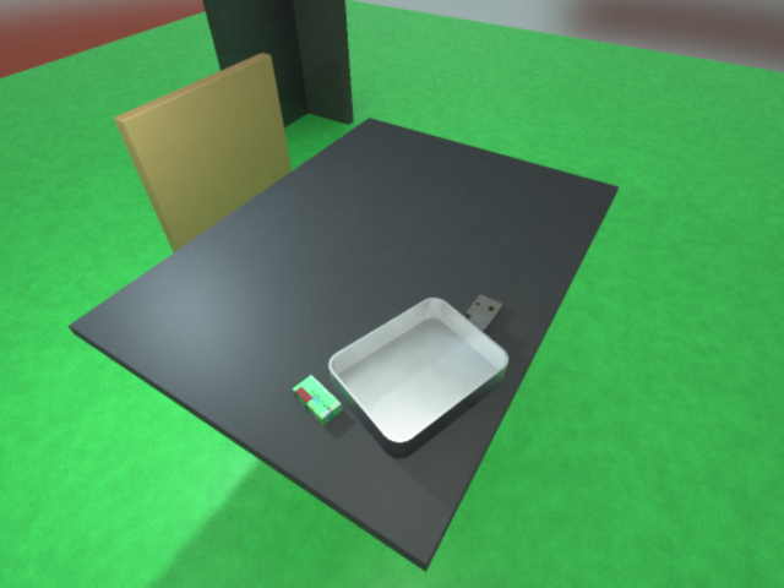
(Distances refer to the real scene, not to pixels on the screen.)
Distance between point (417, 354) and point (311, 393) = 21.2 centimeters
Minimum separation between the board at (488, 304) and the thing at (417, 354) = 4.2 centimeters
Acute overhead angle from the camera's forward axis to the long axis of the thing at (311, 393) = 44°
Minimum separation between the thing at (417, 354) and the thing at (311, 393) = 1.1 centimeters
